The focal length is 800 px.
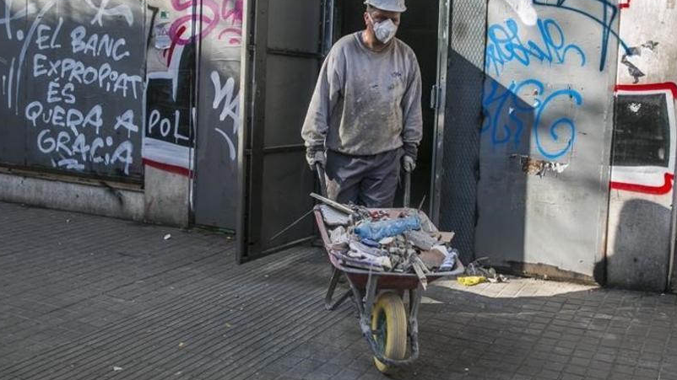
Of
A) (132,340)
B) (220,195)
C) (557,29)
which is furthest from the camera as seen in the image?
(220,195)

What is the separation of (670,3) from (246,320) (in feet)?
12.3

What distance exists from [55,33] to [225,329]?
4.87 meters

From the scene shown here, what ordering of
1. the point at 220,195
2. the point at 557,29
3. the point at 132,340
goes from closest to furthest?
the point at 132,340 → the point at 557,29 → the point at 220,195

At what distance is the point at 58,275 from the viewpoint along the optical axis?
20.7 feet

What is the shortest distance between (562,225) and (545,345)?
150 centimetres

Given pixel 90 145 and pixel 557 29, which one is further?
pixel 90 145

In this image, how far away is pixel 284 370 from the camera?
178 inches

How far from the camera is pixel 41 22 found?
28.6 ft

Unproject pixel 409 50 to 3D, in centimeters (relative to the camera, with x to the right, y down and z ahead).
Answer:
(49, -96, 547)

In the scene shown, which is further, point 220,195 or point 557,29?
point 220,195

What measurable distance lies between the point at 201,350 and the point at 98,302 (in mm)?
1233

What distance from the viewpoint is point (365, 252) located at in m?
4.30

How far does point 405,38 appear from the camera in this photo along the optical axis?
832 cm

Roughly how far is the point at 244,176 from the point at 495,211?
205 cm

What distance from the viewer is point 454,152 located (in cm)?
658

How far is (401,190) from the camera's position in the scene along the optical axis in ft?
26.7

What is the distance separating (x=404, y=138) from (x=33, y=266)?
324 centimetres

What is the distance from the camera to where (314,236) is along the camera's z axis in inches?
281

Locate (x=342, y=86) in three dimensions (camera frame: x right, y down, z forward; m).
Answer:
(0.03, -0.68, 5.27)

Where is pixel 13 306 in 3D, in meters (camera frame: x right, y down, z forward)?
(-2.18, 0.78, 5.54)

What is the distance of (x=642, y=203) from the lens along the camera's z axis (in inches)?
232

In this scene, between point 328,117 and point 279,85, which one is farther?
point 279,85
